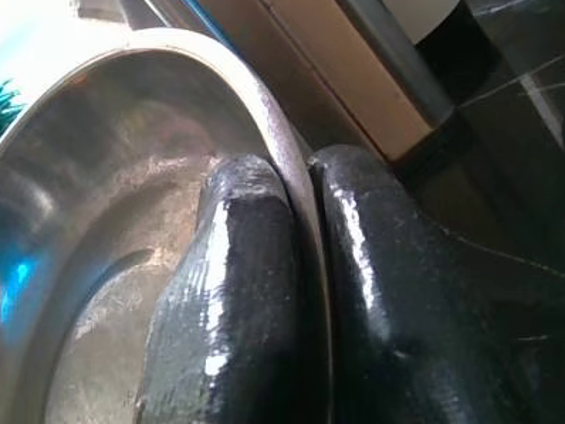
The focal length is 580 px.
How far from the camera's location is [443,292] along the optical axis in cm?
6.1

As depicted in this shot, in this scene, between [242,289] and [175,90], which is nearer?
[242,289]

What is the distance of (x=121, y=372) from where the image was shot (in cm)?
17.5

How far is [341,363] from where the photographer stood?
66 millimetres

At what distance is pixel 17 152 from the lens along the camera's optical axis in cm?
18.3

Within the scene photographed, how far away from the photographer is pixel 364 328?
6.1 centimetres

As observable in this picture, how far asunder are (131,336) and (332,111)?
0.549 feet

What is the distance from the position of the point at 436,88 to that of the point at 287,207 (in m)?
0.238

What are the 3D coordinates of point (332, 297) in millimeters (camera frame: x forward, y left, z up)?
(71, -6, -10)

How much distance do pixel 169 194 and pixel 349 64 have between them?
0.480ft

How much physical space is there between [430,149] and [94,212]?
0.198 metres

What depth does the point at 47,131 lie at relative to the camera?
177 millimetres

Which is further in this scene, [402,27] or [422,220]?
[402,27]

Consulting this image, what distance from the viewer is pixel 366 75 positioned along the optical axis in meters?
0.283

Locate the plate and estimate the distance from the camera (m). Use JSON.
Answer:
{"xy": [57, 326], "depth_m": 0.200}

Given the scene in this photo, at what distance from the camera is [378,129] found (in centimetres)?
29.5

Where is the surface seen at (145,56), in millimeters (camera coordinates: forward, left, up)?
(140, 35, 39)

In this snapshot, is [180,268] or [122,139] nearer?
[180,268]
